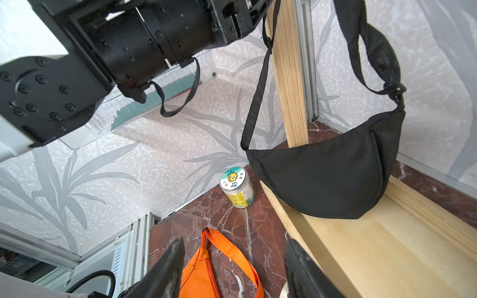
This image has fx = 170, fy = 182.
> My hand camera: how far up or down to the black strap at (355, 26) from my aim? Answer in cm.
up by 11.9 centimetres
> Q: how far are the fingertips from the black bag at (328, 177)? Answer in cm.
31.1 centimetres
> Quick check: fingertips to the black strap at (355, 26), along the approach axis, how far? Answer in cm.
16.0 centimetres
> How far across, left or right, is the black strap at (355, 26) from the jaws? Answer in cm.
right by 13.3 centimetres
